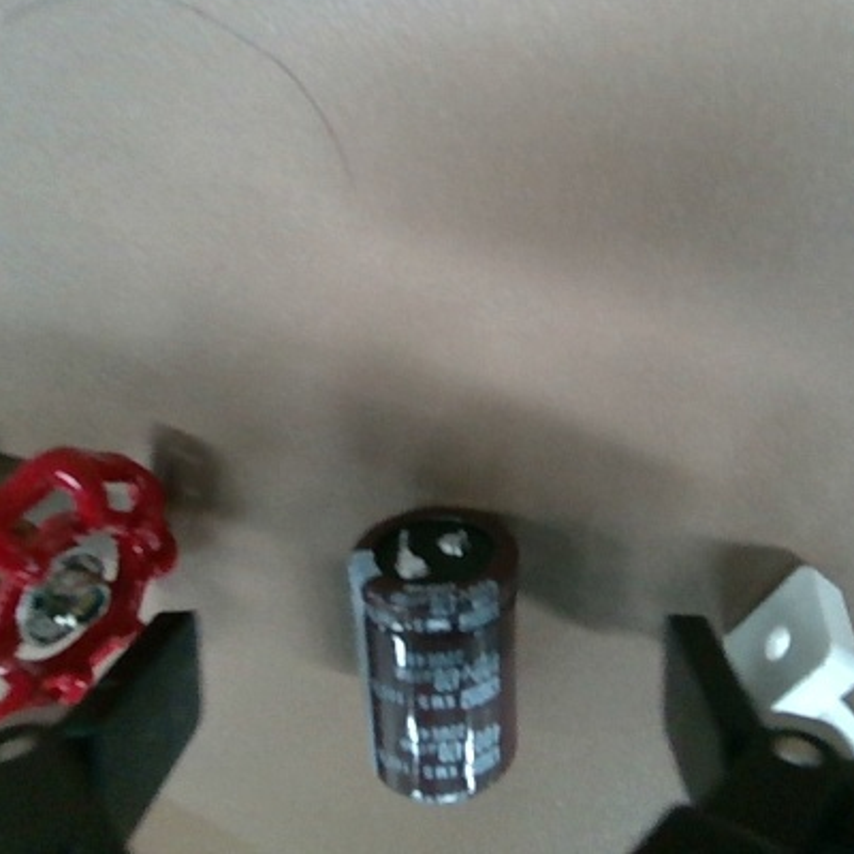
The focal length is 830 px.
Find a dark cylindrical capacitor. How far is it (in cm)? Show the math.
Location: (430, 571)
Edge pixels: (434, 509), (434, 801)
Apparent size = 801 − 509 = 292 px
Real size ≈ 5.2 cm
Depth = focal length × real size / apparent size = 830 × 5.2 / 292 = 14.8 cm
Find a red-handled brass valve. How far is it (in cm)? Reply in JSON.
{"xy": [56, 586], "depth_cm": 14.0}
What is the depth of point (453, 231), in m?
0.141
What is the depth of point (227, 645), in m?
0.181
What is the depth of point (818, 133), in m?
0.128
